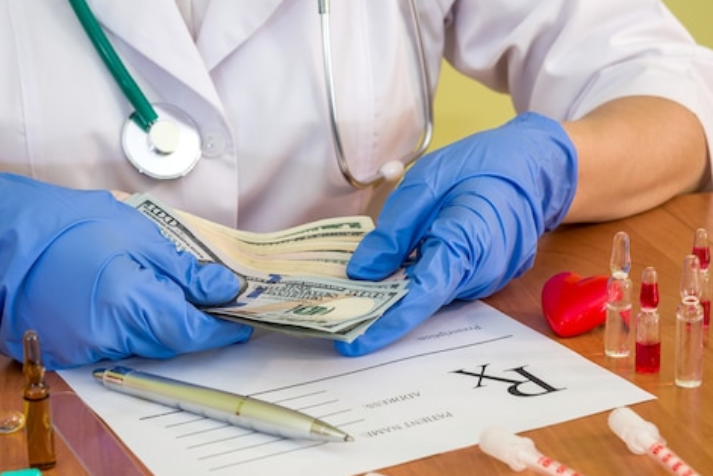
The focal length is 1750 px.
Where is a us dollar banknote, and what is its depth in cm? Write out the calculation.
Position in the image: (286, 270)
Endpoints: (126, 200), (389, 306)
Size in pixels = √((389 − 126)² + (306 − 200)²) = 284 px
Real size ≈ 15.3 cm
Distance from the camera = focal length × real size / size in pixels = 1750 × 15.3 / 284 = 94.3 cm
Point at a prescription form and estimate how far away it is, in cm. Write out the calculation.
Position in the image: (354, 397)
Endpoints: (118, 434), (645, 393)
Size in pixels = √((645 − 118)² + (434 − 393)²) = 529 px
Real size ≈ 25.3 cm
Distance from the camera = focal length × real size / size in pixels = 1750 × 25.3 / 529 = 83.7 cm
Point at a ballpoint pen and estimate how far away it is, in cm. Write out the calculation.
Position in the image: (220, 405)
Endpoints: (93, 372), (353, 438)
Size in pixels = √((353 − 93)² + (438 − 372)²) = 268 px
Real size ≈ 12.6 cm
Distance from the camera = focal length × real size / size in pixels = 1750 × 12.6 / 268 = 82.3 cm
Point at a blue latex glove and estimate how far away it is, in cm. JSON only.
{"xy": [70, 273], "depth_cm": 87.1}
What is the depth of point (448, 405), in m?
0.827
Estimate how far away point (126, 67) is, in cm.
107.4
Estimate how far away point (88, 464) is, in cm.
78.6
